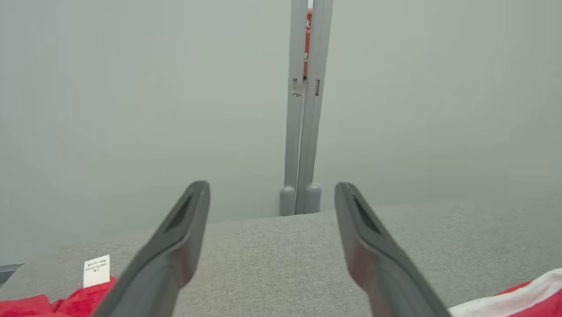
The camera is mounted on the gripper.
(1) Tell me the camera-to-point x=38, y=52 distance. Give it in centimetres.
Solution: Roughly 54.1 centimeters from the viewpoint.
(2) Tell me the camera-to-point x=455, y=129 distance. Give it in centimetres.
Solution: Roughly 80.5 centimeters from the viewpoint.
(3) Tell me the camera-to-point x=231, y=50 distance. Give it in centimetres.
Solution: Roughly 61.3 centimeters from the viewpoint.
